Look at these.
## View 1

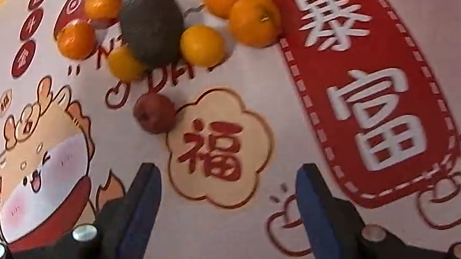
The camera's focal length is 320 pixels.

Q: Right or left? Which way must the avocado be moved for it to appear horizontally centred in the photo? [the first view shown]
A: right
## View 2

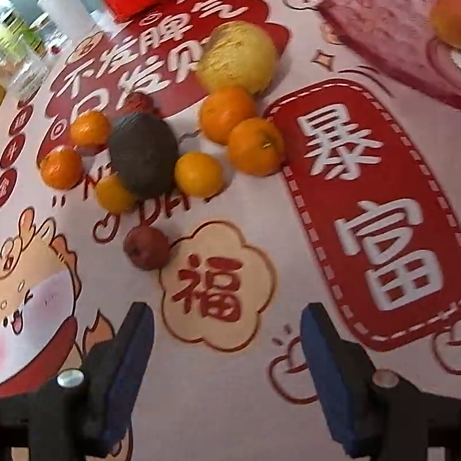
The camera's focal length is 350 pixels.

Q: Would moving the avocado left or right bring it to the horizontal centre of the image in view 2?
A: right
